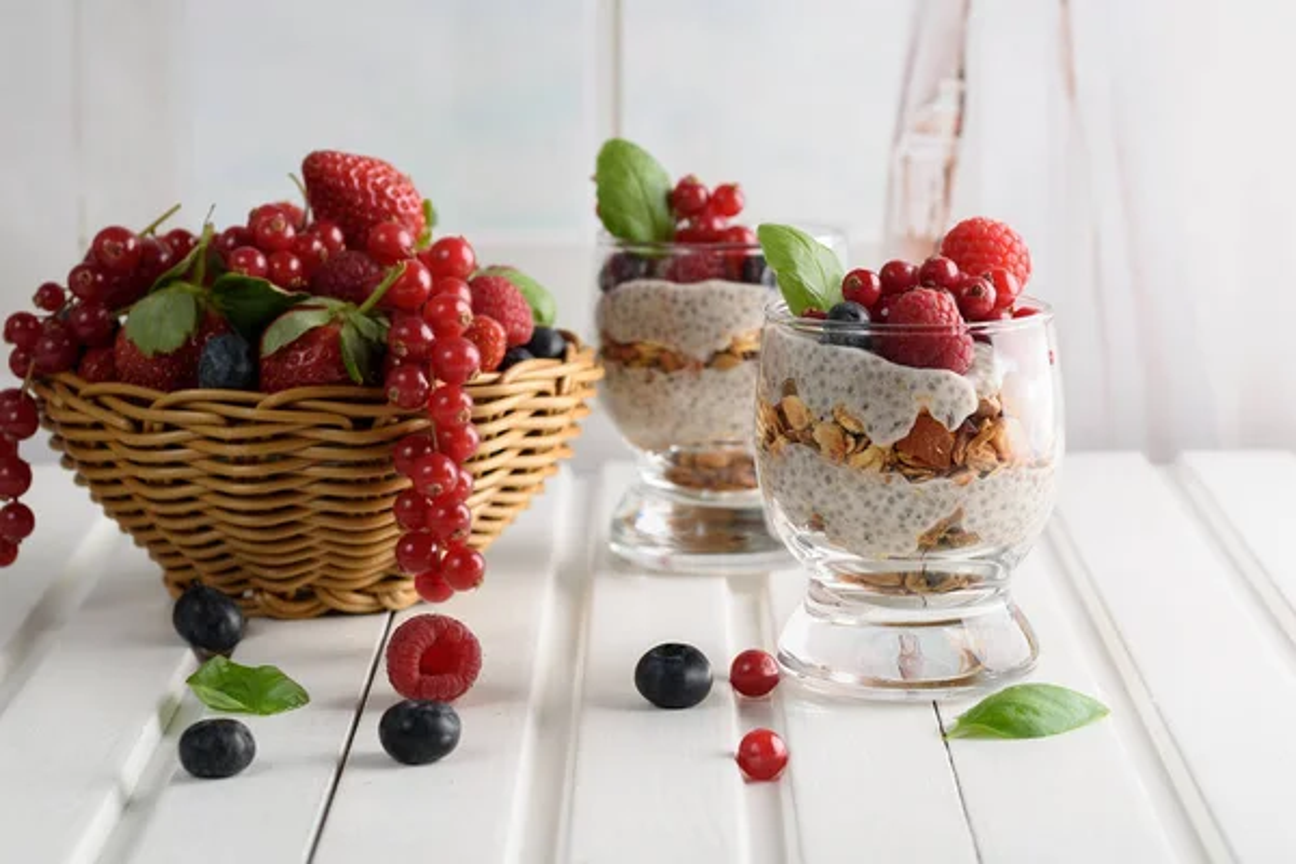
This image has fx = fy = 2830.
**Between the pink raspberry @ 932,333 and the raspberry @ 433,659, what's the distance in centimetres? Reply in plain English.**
I get 13.1 centimeters.

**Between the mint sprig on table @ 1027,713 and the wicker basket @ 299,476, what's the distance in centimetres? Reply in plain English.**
I get 17.4 centimeters.

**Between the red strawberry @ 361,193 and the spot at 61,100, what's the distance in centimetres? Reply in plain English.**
I get 20.7 centimeters.

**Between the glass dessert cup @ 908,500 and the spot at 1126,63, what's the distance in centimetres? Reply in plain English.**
I get 28.3 centimeters.

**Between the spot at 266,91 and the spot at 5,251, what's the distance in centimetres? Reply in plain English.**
I get 9.3 centimeters.

